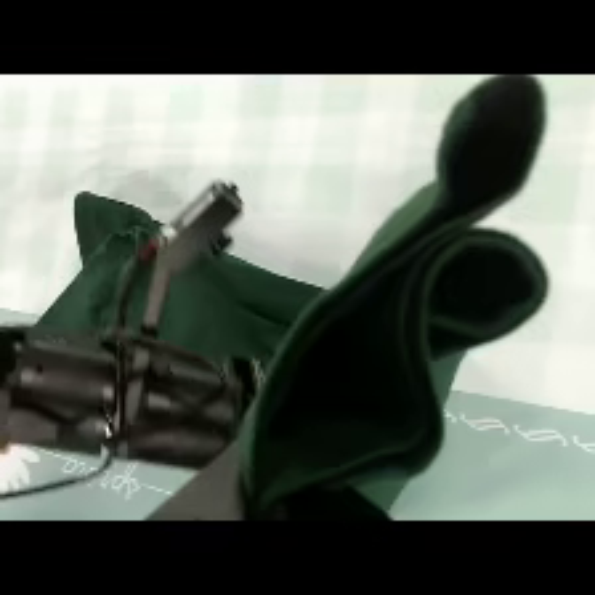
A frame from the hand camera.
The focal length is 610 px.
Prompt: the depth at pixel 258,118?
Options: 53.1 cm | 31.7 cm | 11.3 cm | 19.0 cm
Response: 53.1 cm

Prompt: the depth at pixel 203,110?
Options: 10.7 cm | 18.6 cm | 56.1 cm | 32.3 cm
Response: 56.1 cm

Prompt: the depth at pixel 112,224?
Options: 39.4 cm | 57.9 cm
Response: 57.9 cm

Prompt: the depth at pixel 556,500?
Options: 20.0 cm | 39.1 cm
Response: 39.1 cm

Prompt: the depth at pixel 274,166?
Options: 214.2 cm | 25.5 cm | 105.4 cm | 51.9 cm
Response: 51.9 cm

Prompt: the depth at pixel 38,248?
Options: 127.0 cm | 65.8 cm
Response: 65.8 cm

